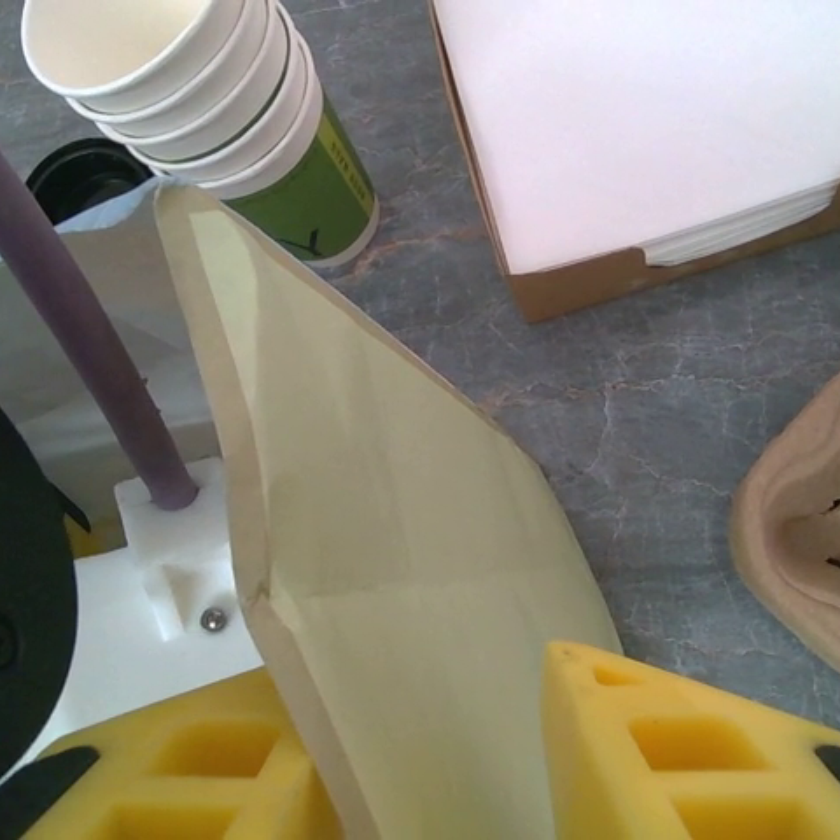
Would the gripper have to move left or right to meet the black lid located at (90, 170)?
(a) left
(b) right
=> a
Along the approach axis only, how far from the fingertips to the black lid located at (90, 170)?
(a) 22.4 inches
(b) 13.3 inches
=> b
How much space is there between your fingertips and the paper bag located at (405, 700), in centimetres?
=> 1.4 centimetres
